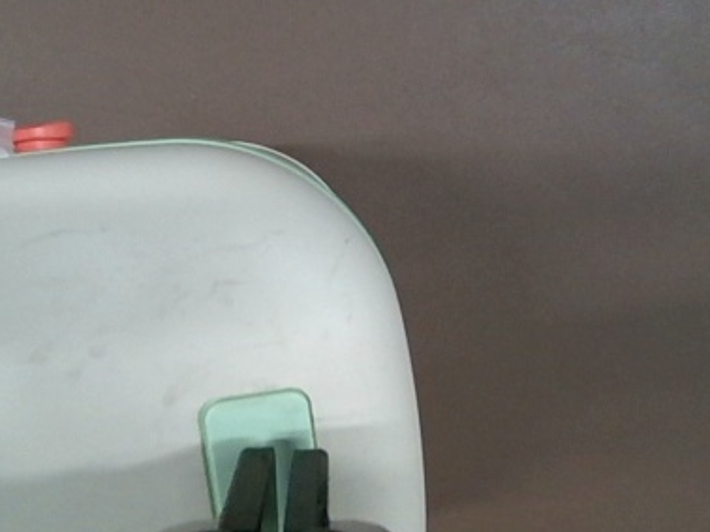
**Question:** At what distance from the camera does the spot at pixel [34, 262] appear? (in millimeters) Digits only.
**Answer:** 159

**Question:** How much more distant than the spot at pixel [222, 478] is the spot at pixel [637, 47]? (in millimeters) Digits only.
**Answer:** 171

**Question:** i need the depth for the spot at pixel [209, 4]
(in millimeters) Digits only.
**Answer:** 325

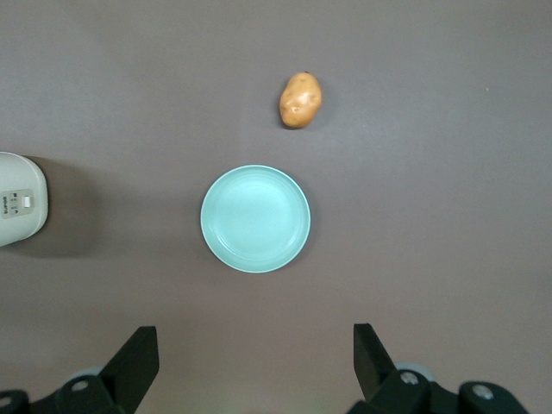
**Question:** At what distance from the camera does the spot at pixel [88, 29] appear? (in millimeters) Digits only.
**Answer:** 583

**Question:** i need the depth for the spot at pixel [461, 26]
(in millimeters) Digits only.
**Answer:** 575

